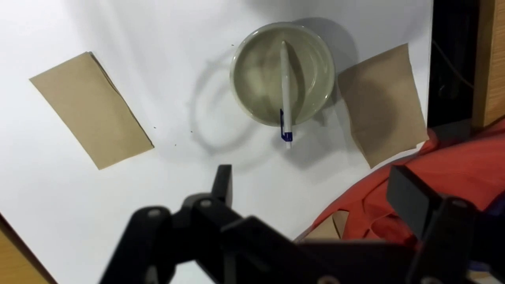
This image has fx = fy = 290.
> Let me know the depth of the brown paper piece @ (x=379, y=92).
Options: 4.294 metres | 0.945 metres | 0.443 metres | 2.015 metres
0.443 metres
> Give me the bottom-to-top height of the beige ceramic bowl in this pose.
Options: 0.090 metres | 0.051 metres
0.051 metres
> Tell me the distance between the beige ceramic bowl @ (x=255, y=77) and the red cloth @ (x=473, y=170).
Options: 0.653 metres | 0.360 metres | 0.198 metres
0.360 metres
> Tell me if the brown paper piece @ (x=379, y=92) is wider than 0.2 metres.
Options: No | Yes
No
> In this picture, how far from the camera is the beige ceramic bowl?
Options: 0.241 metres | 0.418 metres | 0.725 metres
0.418 metres
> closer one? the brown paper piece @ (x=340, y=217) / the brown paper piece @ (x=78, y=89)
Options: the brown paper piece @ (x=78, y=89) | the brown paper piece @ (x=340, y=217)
the brown paper piece @ (x=78, y=89)
